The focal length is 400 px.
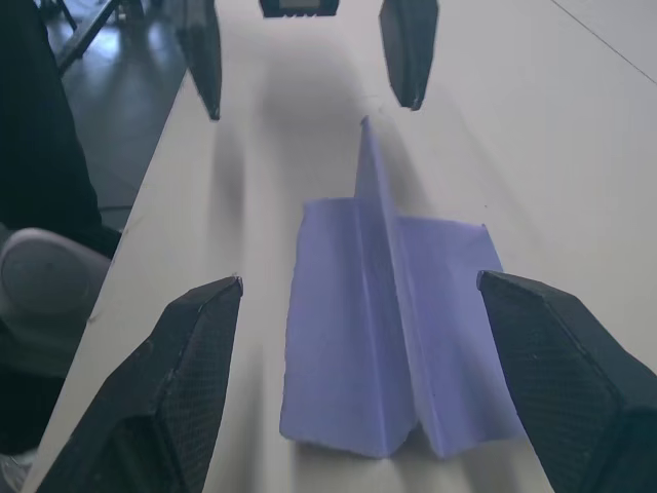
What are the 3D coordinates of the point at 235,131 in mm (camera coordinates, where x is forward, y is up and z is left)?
(219, 62, 51)

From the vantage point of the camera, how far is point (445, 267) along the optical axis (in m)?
0.161

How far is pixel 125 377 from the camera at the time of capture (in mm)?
61

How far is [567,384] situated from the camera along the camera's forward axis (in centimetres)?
6.7

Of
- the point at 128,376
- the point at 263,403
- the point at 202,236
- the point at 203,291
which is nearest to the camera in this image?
the point at 128,376

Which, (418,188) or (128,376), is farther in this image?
(418,188)

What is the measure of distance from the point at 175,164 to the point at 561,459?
0.618 feet

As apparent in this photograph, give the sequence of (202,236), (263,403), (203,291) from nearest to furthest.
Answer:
(203,291) < (263,403) < (202,236)

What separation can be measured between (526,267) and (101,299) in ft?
0.576

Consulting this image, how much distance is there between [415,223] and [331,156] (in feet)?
0.217

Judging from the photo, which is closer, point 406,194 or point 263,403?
point 263,403

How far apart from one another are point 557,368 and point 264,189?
0.492ft

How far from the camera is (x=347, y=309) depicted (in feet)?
0.491

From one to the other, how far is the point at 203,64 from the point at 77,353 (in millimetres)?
108

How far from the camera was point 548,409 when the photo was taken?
0.072m

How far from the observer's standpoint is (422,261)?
0.162 meters

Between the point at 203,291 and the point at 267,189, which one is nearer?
the point at 203,291

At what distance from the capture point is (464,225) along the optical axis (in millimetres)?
181

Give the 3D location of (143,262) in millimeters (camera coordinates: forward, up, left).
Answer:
(158, -7, 73)

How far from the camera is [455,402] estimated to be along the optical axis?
0.382ft

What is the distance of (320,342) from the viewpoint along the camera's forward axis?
140 mm

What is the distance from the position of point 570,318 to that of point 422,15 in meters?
0.121

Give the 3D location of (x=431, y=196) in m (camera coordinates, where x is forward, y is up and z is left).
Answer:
(0.203, 0.024, -0.052)
